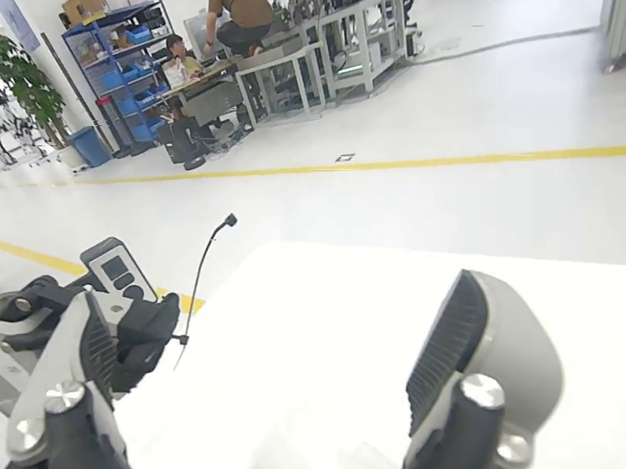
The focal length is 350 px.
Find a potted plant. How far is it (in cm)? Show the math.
Position in the image: (8, 61)
Edge pixels: (17, 101), (46, 76)
Size in the image = √((46 − 17)² + (101 − 76)²) = 38 px
Real size ≈ 51.2 cm
Depth = focal length × real size / size in the image = 350 × 51.2 / 38 = 471.6 cm
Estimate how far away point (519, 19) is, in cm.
372.1
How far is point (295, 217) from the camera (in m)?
2.171
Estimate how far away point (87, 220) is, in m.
3.375
